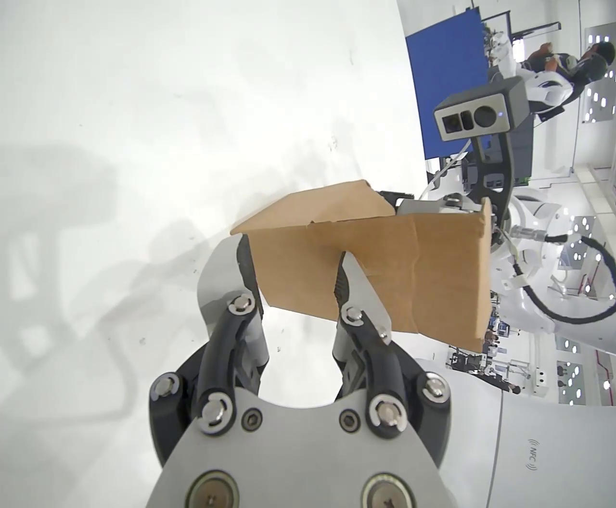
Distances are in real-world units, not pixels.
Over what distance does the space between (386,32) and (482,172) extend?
0.357 meters

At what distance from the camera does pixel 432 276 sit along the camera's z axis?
107 mm

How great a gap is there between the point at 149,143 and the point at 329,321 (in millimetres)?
254

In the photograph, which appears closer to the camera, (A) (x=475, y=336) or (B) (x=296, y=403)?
(A) (x=475, y=336)

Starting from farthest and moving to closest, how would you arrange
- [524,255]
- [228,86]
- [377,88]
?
[377,88], [524,255], [228,86]

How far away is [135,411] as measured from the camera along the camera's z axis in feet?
0.438

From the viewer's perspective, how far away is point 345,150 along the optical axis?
303 millimetres

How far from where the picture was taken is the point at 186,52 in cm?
14.6

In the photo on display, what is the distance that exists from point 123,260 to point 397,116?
510mm

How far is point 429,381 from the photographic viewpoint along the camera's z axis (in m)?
0.070

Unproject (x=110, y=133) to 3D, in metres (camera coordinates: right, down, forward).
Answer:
(-0.102, -0.069, 0.118)

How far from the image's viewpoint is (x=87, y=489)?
0.111 m

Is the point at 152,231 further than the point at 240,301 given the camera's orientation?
Yes

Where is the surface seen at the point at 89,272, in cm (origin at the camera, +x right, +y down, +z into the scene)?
(-10.9, 0.6, 11.4)

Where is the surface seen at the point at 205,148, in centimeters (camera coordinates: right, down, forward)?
(-6.6, -7.9, 16.0)

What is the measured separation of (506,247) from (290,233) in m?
0.234

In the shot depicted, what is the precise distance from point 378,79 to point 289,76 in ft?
0.782

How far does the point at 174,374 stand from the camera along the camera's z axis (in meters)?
0.072

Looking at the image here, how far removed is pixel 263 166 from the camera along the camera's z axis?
0.201 m

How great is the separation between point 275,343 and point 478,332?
0.166m

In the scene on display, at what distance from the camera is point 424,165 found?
60.0cm

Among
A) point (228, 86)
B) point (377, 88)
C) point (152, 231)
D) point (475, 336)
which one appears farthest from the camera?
point (377, 88)

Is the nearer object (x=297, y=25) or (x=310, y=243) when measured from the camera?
(x=310, y=243)
